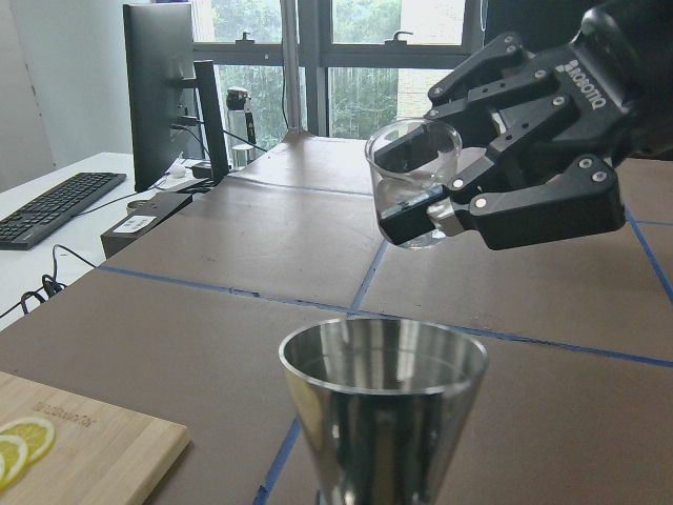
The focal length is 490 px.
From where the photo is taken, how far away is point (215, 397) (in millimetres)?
496

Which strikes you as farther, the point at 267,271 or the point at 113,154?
the point at 113,154

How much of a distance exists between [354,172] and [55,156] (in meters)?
1.622

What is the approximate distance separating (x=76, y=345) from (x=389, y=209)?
0.480 meters

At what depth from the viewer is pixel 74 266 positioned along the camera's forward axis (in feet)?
3.063

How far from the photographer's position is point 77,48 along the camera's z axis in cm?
212.1

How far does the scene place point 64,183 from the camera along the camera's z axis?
131.0cm

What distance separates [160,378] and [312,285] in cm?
24.0

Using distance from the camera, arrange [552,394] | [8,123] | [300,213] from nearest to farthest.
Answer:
1. [552,394]
2. [300,213]
3. [8,123]

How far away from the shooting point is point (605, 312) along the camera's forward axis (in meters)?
0.619

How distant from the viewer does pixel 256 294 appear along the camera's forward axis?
0.666 m

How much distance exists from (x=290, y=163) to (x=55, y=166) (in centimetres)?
146.5

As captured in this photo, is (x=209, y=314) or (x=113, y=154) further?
(x=113, y=154)

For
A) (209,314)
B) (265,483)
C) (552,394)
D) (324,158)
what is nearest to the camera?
(265,483)

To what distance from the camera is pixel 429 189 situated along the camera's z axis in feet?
0.775

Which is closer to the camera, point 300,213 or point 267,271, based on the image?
point 267,271

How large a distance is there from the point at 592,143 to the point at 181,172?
1278 mm

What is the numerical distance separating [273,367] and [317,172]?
0.664 meters

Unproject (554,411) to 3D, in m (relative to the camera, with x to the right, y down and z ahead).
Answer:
(0.211, 0.152, 0.473)

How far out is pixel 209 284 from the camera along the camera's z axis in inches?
27.10

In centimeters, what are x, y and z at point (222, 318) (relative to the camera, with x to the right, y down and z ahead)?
(-14.4, 7.9, 61.6)

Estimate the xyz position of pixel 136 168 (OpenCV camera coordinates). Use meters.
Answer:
(-0.367, -0.158, 0.894)

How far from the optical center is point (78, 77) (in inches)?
84.50
